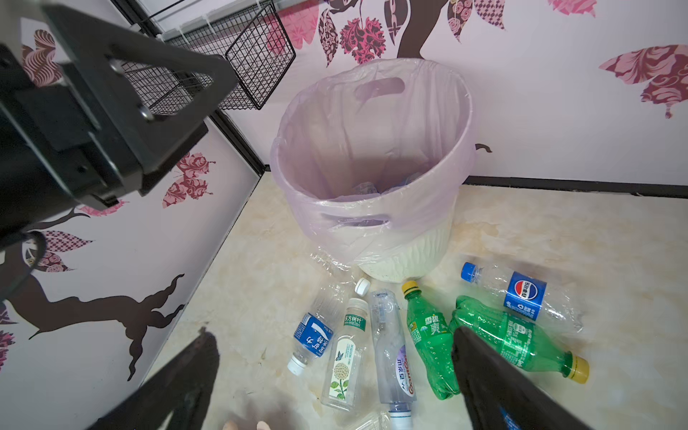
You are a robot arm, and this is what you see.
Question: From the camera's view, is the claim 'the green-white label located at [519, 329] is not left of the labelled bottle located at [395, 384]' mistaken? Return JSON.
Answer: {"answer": "no"}

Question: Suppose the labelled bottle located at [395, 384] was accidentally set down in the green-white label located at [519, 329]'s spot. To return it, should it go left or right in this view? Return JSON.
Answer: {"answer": "left"}

